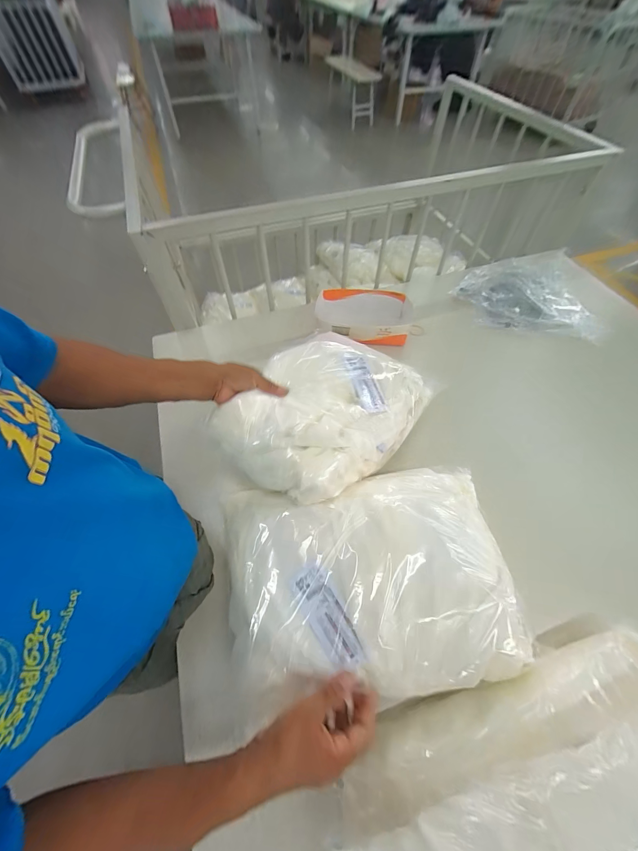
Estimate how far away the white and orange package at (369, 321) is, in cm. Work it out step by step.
Edge pixels: (314, 313), (411, 319)
Actual span ≈ 23.5 cm
Apparent span = √((411 − 314)² + (319 − 313)²) = 97 px
Focal length ≈ 310 px
Distance from the camera = focal length × actual span ÷ apparent span = 310 × 23.5 ÷ 97 = 75.1 cm
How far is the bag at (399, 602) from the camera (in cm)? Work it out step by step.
Edge pixels: (228, 618), (505, 561)
Actual span ≈ 39.5 cm
Apparent span = √((505 − 228)² + (618 − 561)²) = 283 px
Distance from the camera = focal length × actual span ÷ apparent span = 310 × 39.5 ÷ 283 = 43.3 cm
